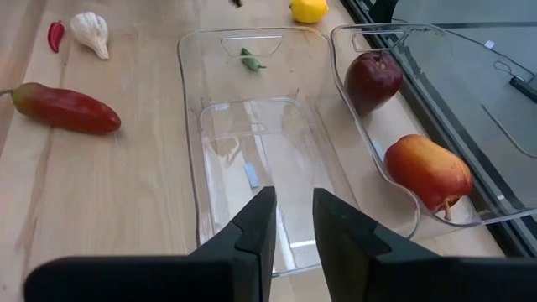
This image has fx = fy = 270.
side shift to align with the red apple at pixel [373, 78]:
5 in to the right
approach-axis distance from the gripper tips to the red apple at pixel [373, 78]:
10 in
the red apple at pixel [373, 78] vert. offset from the tool axis, wrist cam:
1 in up
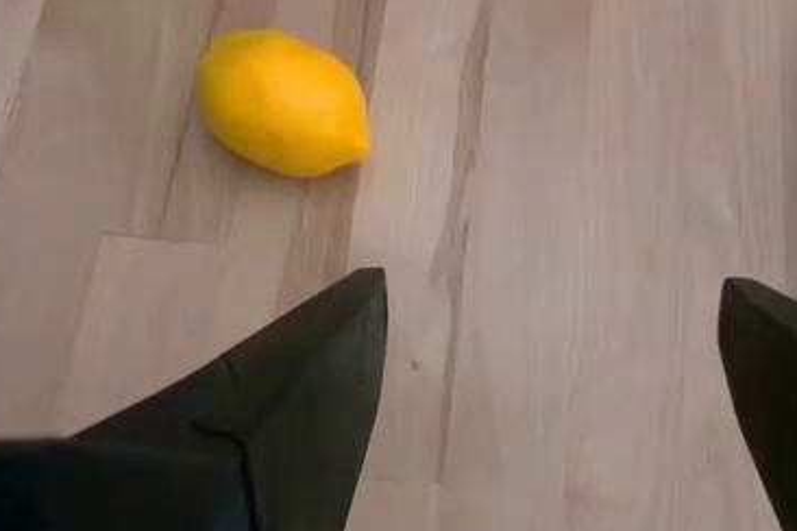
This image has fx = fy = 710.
side shift to align with the lemon:
3 in to the left
approach-axis distance from the gripper tips to the lemon:
6 in
